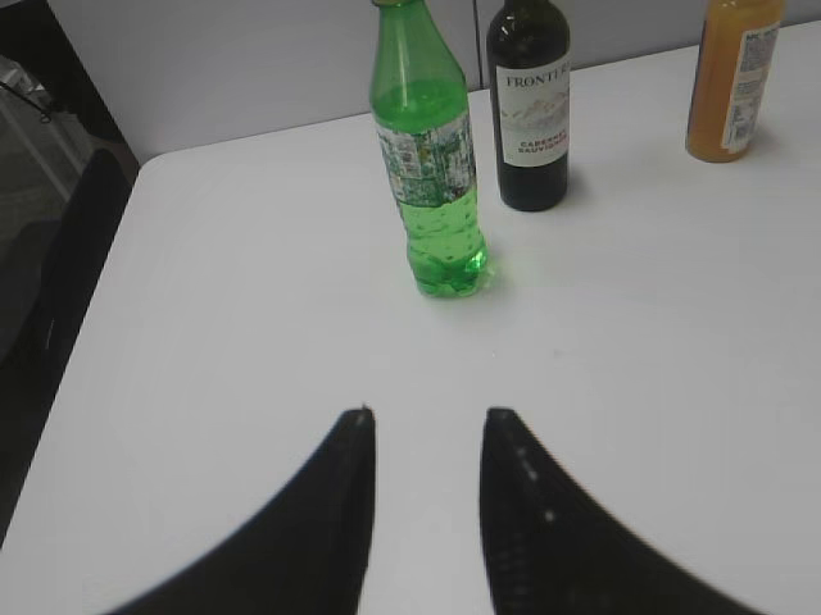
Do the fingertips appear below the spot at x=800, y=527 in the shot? No.
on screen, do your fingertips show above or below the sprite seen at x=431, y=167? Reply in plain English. In the photo, the fingertips are below the sprite seen at x=431, y=167.
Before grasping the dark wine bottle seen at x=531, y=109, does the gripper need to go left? No
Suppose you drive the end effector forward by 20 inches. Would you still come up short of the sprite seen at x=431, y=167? No
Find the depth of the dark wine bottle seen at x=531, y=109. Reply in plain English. Close to 18.8 inches.
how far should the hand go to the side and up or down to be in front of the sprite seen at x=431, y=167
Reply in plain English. I'd say 0.3 inches to the right and 0.2 inches up.
